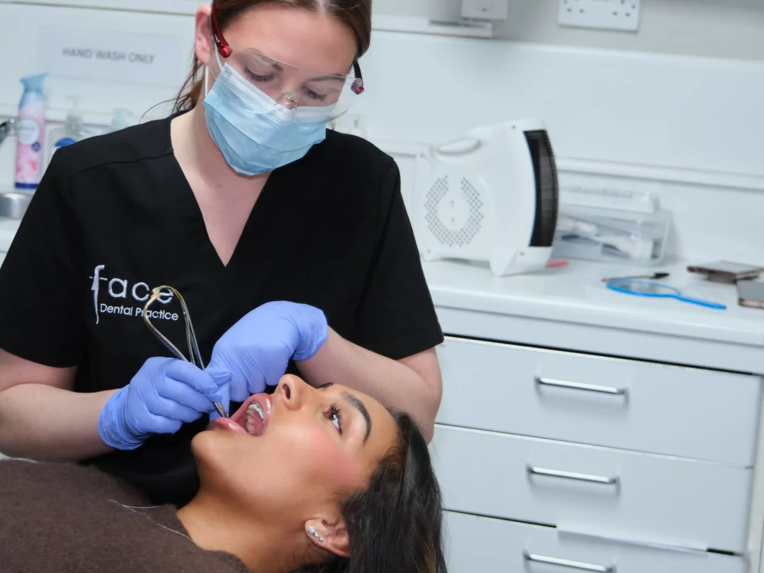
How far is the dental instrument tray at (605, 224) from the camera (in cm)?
278.0
